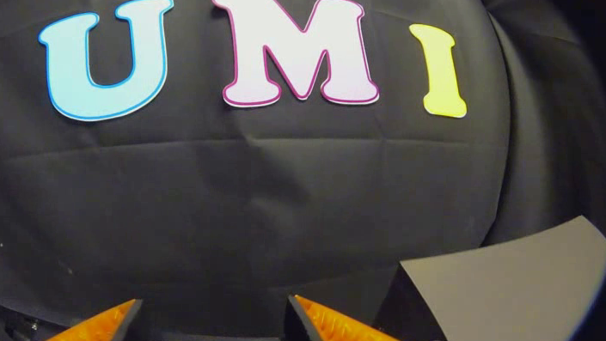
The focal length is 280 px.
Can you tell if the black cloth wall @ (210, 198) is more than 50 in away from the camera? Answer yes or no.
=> No
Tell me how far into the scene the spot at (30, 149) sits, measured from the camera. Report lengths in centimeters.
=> 40.6 cm
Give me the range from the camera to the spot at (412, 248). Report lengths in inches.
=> 28.7 in
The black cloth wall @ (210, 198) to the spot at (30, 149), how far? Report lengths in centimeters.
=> 44.8 cm
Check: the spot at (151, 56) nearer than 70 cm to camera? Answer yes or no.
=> Yes
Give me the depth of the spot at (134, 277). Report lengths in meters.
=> 0.526 m
